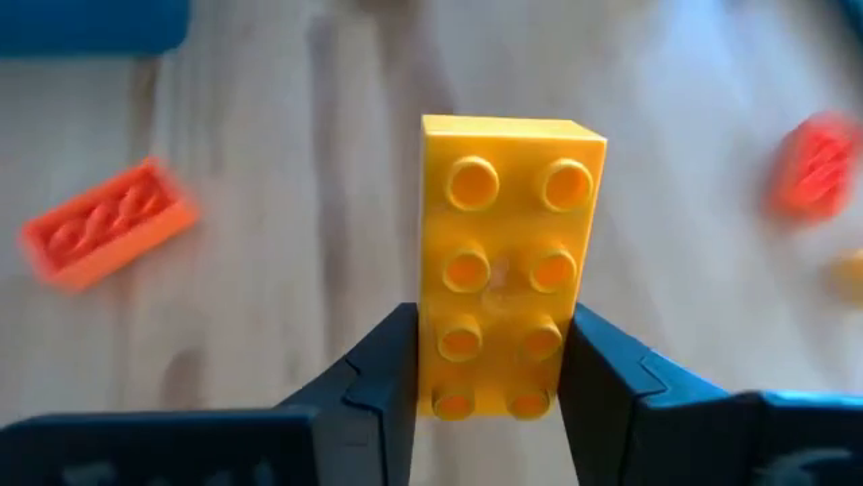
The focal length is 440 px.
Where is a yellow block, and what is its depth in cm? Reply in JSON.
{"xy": [514, 169], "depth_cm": 7.4}
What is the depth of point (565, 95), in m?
0.293
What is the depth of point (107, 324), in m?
0.207
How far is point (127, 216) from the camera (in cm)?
20.6
